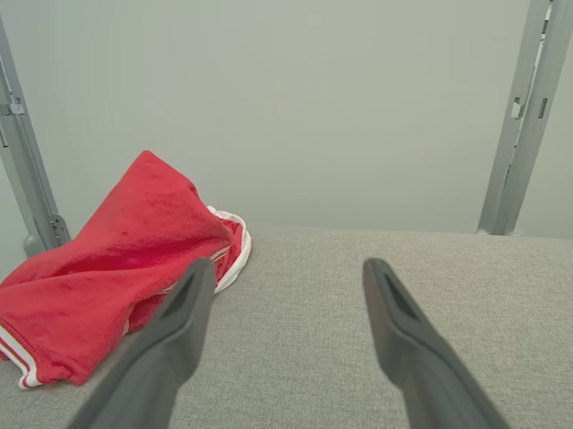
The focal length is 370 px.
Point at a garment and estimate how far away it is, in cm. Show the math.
Position in the image: (112, 292)
Opposite edges: (20, 370), (203, 202)
Span in the image = √((203 − 20)² + (370 − 202)²) = 248 px
Physical span ≈ 19.9 cm
Depth = focal length × physical span / span in the image = 370 × 19.9 / 248 = 29.7 cm
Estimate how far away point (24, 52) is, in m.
0.739
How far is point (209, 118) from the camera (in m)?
0.752
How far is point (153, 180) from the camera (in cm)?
34.3
